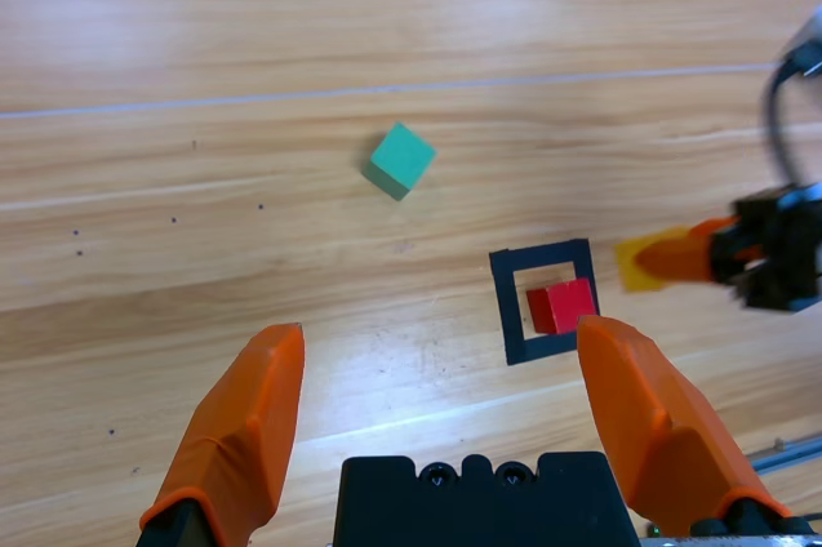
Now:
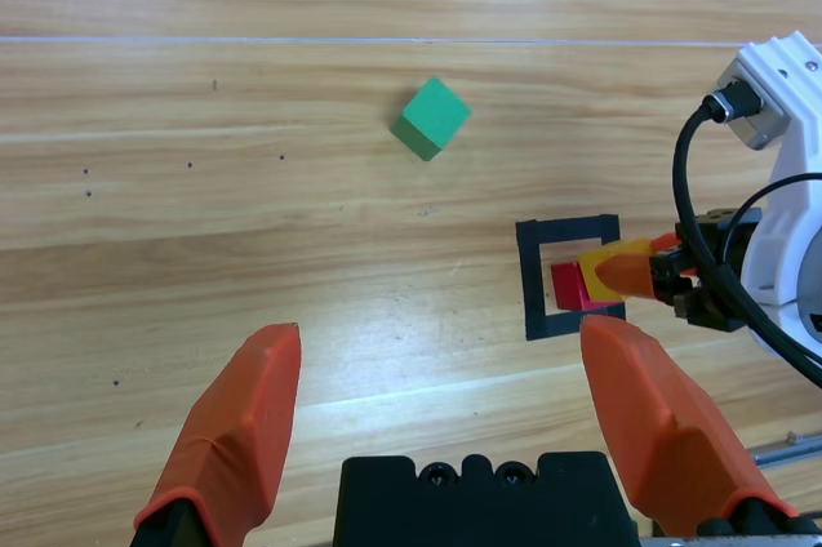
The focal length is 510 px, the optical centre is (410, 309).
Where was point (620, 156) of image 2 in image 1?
[585, 183]
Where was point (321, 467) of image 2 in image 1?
[315, 502]
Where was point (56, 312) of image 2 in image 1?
[52, 367]
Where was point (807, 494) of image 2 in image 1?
[800, 500]
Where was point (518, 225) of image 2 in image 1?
[491, 255]
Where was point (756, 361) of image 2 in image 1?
[737, 371]
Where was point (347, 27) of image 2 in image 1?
[316, 82]
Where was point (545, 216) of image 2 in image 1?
[516, 244]
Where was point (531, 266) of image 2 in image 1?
[506, 293]
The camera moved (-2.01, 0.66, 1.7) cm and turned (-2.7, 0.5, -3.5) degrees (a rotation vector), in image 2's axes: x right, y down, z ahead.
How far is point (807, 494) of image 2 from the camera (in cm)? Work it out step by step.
Match in image 1: (800, 500)
Lens distortion: small
Corrected for the turn = (800, 500) rotated by (2.7, -0.5, 3.5) degrees = (775, 495)
Disparity in x = 775 - 807 = -32 px
Pixels from centre = 775 - 410 = 365 px
Depth = (focal length · move right - pixels from centre · move ahead) / disparity = (510 · (-2.01) - 365 · 1.7) / (-32) = (-1025.1 - 620.5) / (-32) = -1645.6 / (-32) = 51.4 cm
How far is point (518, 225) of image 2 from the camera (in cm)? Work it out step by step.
Match in image 1: (491, 255)
Lens distortion: small
Corrected for the turn = (491, 255) rotated by (2.7, -0.5, 3.5) degrees = (491, 236)
Disparity in x = 491 - 518 = -27 px
Pixels from centre = 491 - 410 = 81 px
Depth = (focal length · move right - pixels from centre · move ahead) / disparity = (510 · (-2.01) - 81 · 1.7) / (-27) = (-1025.1 - 137.7) / (-27) = -1162.8 / (-27) = 43.1 cm
